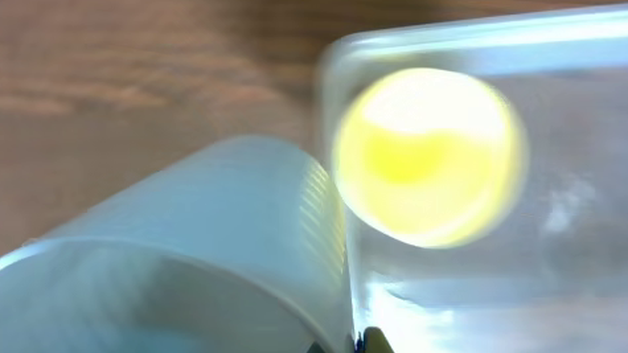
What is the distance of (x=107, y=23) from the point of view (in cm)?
28.2

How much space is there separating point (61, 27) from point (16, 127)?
72mm

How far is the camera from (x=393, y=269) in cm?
28.8

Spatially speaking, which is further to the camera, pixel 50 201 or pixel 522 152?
pixel 50 201

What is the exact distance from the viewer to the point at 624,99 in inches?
10.48

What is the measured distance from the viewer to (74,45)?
0.285 meters

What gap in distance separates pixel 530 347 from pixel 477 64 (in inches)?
7.91

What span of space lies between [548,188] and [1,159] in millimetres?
362

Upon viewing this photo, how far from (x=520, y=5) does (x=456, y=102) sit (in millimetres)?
123

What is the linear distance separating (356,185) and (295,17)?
132 mm

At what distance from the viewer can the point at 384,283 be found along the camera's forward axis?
290 mm

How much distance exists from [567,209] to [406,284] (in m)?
0.120

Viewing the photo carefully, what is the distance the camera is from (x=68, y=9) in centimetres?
28.3

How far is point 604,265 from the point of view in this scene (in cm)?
27.9

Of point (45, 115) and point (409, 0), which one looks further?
point (45, 115)

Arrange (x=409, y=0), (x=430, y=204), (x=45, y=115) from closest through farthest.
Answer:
1. (x=430, y=204)
2. (x=409, y=0)
3. (x=45, y=115)

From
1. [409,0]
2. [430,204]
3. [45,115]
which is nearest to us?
[430,204]

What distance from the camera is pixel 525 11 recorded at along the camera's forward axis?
0.871 feet

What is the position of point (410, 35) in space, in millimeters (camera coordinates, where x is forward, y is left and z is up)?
(271, -61, 89)

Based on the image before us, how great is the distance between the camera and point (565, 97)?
26.8cm

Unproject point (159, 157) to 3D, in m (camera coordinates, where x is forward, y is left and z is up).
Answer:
(0.290, 0.101, 0.012)

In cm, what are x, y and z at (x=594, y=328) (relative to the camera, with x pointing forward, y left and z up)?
(28.5, -20.0, -10.8)

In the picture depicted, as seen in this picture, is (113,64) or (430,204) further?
(113,64)
